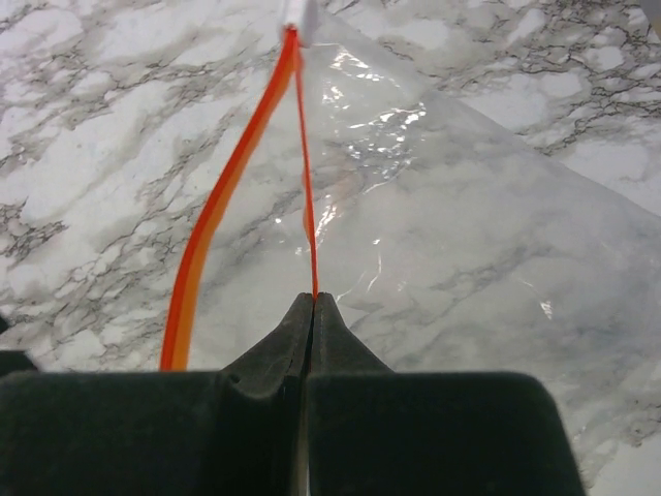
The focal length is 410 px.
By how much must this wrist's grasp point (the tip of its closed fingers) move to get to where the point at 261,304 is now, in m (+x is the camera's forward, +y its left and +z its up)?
(0.200, 0.055, -0.027)

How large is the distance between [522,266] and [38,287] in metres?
0.44

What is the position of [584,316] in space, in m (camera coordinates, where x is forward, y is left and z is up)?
(0.312, -0.195, -0.052)

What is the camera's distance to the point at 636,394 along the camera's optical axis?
0.979 ft

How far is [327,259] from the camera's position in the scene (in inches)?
13.65

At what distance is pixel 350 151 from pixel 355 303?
13.3 centimetres

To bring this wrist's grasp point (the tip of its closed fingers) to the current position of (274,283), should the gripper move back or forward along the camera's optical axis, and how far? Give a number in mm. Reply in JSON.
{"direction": "forward", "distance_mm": 201}

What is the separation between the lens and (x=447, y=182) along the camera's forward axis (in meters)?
0.34

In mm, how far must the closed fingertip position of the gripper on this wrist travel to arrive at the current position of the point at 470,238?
221

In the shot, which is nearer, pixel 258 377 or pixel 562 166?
pixel 258 377

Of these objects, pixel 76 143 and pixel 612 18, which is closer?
pixel 612 18

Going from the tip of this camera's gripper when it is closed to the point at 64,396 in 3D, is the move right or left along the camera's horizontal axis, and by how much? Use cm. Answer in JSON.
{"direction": "left", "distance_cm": 1.6}

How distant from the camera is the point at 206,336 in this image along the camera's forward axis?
0.35 metres

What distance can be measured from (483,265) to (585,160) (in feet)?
0.40

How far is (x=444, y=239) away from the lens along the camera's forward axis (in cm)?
33.6

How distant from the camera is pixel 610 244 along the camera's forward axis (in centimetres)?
31.7

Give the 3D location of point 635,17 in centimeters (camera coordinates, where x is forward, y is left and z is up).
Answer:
(34.2, -25.8, 19.9)

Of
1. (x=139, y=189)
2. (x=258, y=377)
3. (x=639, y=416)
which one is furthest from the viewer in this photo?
(x=139, y=189)

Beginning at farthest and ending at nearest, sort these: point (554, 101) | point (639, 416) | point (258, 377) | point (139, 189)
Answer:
point (139, 189) → point (554, 101) → point (639, 416) → point (258, 377)

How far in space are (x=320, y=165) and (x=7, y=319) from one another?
33.0cm

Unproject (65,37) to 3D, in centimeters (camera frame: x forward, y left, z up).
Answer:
(42.3, 28.3, 22.4)

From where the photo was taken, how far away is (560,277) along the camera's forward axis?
0.32 meters

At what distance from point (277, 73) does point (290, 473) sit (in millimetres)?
373

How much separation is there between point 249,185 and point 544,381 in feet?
0.96

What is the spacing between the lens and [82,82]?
1.349ft

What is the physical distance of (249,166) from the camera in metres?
0.37

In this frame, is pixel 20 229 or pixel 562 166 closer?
pixel 562 166
